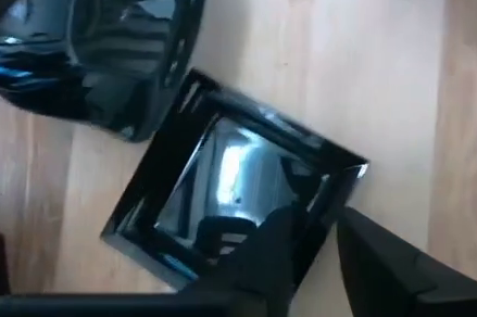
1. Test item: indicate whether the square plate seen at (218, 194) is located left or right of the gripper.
Left.
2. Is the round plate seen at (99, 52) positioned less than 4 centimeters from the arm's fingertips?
No.
